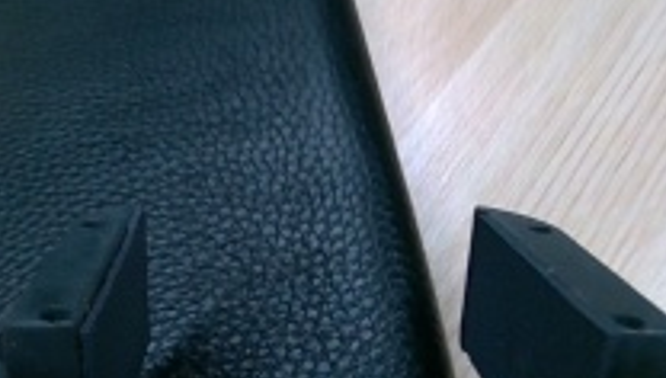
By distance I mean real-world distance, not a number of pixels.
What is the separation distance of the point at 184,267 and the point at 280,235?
16 mm

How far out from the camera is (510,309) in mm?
89

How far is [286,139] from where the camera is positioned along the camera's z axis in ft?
0.419

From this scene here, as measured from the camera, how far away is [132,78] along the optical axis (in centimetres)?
14.7

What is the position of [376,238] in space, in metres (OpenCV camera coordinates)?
(0.006, 0.008, 0.108)

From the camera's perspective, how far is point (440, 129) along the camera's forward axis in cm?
16.2

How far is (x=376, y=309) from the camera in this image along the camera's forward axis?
100 mm

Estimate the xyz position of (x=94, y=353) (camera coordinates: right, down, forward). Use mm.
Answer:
(-24, 17, 67)

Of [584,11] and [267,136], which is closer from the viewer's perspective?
[267,136]

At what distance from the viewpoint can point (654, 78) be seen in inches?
6.66

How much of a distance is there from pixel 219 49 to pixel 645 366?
10.8cm

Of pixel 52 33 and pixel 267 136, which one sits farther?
pixel 52 33

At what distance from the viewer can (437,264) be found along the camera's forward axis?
142mm

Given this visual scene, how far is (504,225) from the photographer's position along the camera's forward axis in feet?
0.309

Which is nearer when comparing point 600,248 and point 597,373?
point 597,373

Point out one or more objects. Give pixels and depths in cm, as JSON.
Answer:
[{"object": "black wallet", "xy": [187, 158], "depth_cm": 12.6}]

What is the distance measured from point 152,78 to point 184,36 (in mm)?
15
